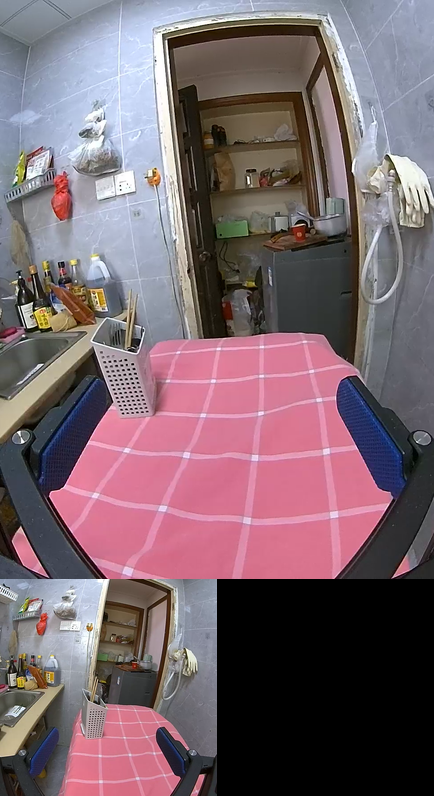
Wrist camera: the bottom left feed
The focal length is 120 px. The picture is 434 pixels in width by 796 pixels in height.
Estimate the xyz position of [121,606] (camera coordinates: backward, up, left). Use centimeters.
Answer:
(-183.1, 154.7, -24.0)

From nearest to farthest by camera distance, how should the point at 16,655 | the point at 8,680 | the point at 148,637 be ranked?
the point at 8,680 < the point at 16,655 < the point at 148,637

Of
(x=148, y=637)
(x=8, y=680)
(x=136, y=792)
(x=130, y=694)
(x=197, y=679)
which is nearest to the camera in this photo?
(x=136, y=792)

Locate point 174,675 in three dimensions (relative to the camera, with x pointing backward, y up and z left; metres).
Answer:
(-1.017, 0.124, -0.640)

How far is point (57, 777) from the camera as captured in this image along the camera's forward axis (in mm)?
750

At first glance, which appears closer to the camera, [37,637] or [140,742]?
[140,742]

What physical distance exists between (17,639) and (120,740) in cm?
115.5

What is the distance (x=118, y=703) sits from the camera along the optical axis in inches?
57.81

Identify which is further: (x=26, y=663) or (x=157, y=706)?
(x=157, y=706)

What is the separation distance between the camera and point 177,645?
0.91 m

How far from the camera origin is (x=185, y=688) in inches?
35.36

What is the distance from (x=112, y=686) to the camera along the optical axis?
67.19 inches

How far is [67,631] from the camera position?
0.83 m

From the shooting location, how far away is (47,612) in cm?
74.6

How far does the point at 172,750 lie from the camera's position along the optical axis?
70 millimetres

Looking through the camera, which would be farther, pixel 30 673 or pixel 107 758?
pixel 30 673

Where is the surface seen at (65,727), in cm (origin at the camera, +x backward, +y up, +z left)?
(-108.8, -39.9, 43.3)

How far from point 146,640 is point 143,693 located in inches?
39.67

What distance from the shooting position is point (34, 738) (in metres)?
0.72

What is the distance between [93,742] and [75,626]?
0.84 m

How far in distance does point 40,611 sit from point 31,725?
906 millimetres

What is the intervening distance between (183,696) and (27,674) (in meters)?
1.32

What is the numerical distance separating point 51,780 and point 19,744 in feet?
2.56
